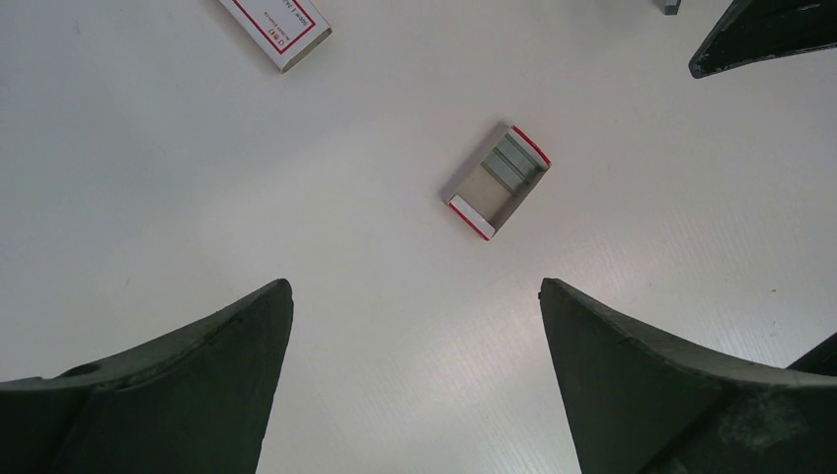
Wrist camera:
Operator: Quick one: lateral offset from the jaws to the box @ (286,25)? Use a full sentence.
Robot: Seen from the wrist camera, the box @ (286,25) is offset from the fingertips by 7.3 centimetres to the left.
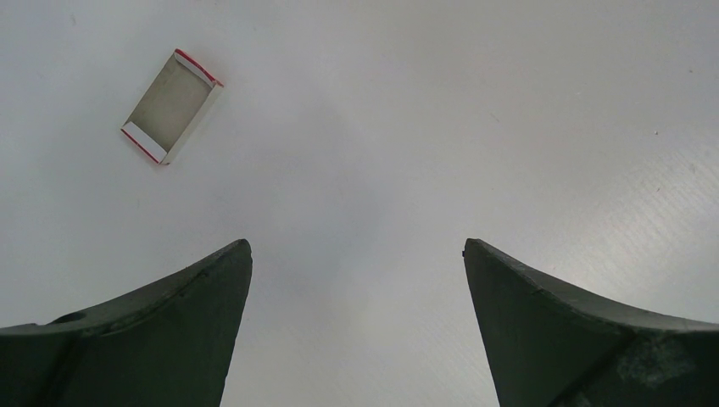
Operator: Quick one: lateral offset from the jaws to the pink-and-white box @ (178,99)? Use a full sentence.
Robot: Seen from the wrist camera, the pink-and-white box @ (178,99) is offset from the fingertips by 12.1 centimetres to the left.
